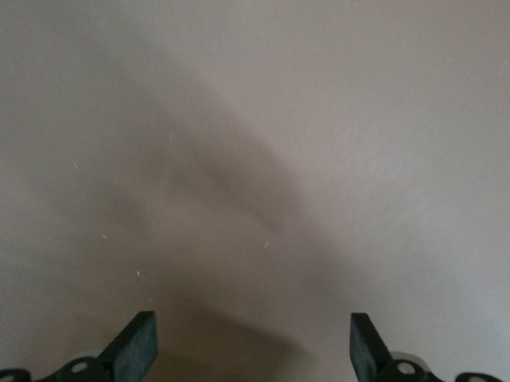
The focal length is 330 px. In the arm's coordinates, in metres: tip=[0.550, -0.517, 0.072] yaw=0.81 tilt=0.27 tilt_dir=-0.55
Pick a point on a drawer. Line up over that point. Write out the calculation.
Drawer: at (251, 347)
Where the gripper would land: (253, 258)
Error right in the picture ~ -0.005 m
Error up in the picture ~ -0.082 m
Picture right, in the arm's axes = (cos(yaw), sin(yaw)) = (cos(0.81), sin(0.81)) = (0.689, 0.724)
Picture up, in the arm's axes = (-sin(yaw), cos(yaw)) = (-0.724, 0.689)
Move = error right * picture right + error up * picture up = -0.005 * (0.689, 0.724) + (-0.082) * (-0.724, 0.689) = (0.056, -0.060) m
New position = tip + move = (0.550, -0.517) + (0.056, -0.060) = (0.606, -0.577) m
Distance to move = sqrt(0.056**2 + (-0.060)**2) = 0.082 m
Already lined up (within 0.02 m)? 0.082 >= 0.02, so no
